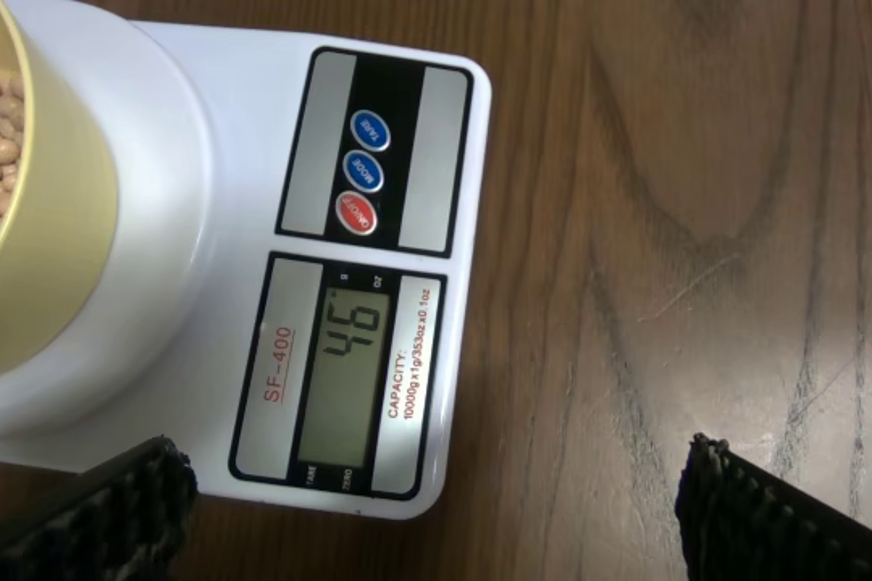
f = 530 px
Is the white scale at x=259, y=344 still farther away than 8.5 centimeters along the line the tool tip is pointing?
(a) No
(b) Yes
a
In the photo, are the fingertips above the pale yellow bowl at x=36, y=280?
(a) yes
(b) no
b
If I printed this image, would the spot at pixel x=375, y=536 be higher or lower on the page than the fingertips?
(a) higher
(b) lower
b
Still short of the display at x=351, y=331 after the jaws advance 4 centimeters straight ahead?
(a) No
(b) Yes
b
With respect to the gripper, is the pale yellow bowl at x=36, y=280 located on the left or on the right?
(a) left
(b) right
a
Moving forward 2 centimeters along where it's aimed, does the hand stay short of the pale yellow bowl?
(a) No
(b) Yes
b
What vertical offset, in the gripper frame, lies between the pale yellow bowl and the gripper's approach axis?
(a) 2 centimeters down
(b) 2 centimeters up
b
